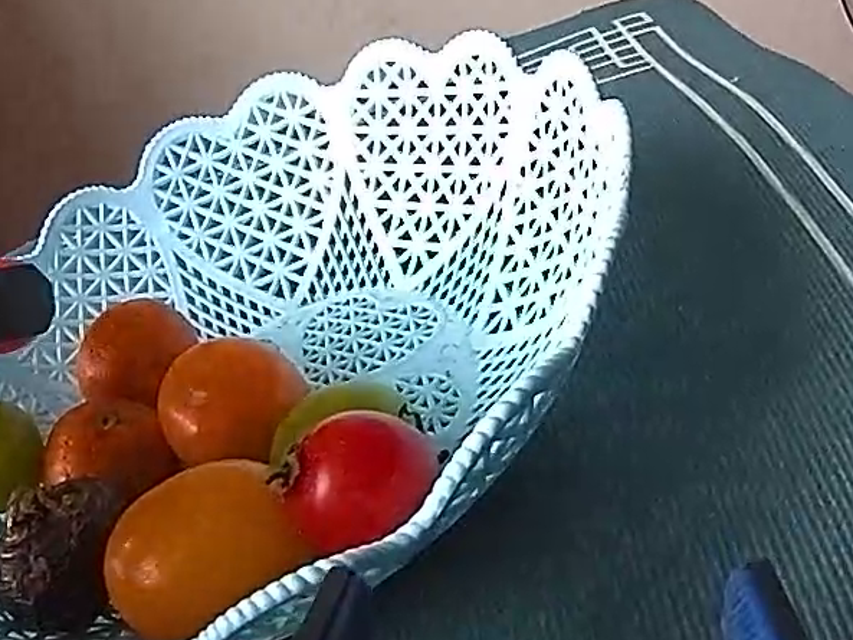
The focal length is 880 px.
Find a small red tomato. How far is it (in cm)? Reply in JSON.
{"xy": [361, 472], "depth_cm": 15.4}
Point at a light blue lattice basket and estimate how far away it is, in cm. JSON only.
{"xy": [417, 225], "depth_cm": 27.2}
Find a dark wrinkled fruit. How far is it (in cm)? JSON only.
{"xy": [58, 529], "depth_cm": 16.8}
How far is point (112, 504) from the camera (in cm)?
17.9
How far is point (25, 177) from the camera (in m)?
1.27
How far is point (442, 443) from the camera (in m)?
0.21
